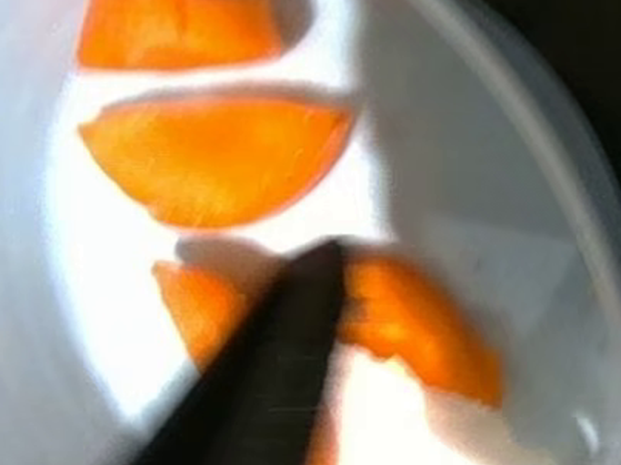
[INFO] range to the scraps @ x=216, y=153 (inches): 5.4
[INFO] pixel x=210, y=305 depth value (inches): 5.8
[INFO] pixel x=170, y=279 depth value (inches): 5.9
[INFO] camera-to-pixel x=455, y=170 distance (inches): 5.0
